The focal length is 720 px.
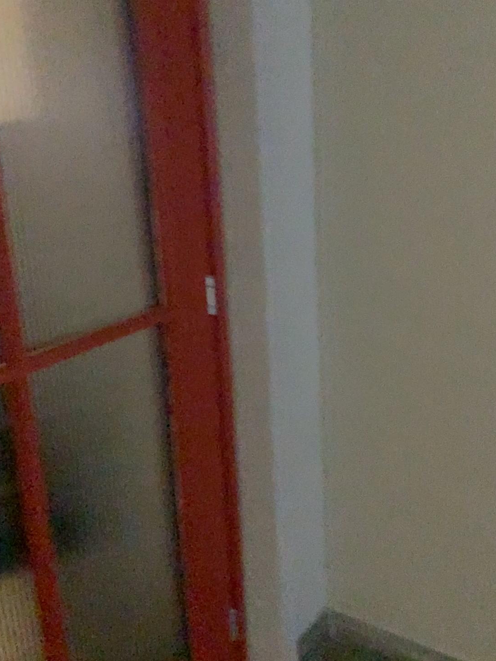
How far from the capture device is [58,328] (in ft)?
5.86

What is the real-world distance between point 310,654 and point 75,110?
1.59m

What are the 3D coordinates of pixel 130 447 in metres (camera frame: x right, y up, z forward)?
(-0.31, -0.30, 1.90)

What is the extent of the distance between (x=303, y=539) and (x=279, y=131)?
43.0 inches

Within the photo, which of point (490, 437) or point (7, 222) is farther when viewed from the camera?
point (490, 437)

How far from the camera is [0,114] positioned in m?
1.68

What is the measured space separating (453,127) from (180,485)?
1.00 meters

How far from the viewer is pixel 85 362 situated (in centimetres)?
186

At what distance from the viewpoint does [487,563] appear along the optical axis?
1819 mm

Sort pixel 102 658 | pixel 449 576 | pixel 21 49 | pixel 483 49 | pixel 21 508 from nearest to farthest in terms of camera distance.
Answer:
pixel 21 508 < pixel 483 49 < pixel 21 49 < pixel 449 576 < pixel 102 658

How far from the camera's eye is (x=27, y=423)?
1238 mm

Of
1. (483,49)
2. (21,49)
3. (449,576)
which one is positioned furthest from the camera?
(449,576)

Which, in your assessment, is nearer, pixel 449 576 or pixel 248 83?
pixel 248 83

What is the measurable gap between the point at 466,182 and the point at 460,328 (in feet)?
1.13

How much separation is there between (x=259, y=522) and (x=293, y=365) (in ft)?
1.32

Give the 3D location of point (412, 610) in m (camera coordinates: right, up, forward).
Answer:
(0.45, -0.77, 2.00)

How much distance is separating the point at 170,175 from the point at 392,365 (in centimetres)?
76

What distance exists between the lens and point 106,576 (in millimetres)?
2042

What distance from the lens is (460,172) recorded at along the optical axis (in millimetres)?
1594

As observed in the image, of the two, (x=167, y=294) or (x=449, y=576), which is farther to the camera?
(x=449, y=576)

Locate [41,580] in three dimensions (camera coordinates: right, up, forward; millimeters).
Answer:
(-375, -453, 1341)

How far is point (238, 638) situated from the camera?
1.93 m

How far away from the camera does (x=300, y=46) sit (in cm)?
168
